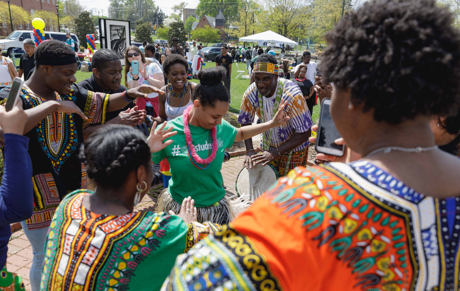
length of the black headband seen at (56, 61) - 0.18 meters
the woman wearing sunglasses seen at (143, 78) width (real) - 0.34 meters
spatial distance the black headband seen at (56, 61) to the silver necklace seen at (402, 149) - 1.45 meters
